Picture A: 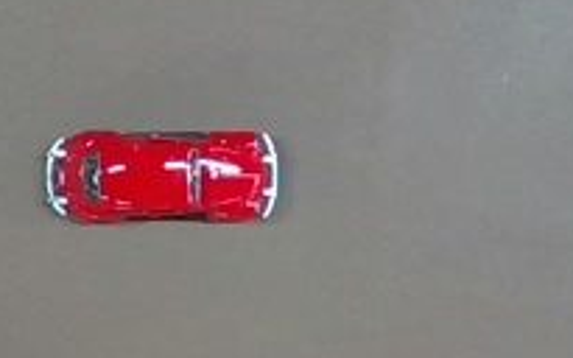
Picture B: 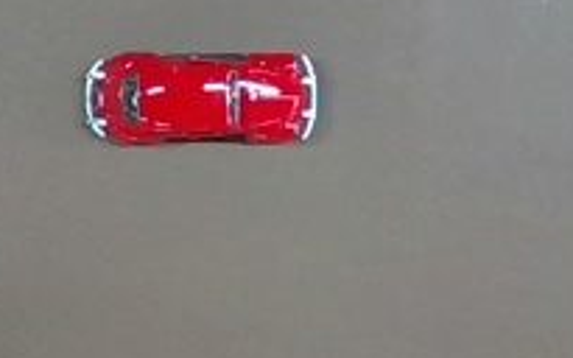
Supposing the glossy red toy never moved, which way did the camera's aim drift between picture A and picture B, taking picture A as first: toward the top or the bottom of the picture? the bottom
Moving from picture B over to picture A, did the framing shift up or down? up
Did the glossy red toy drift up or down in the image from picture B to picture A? down
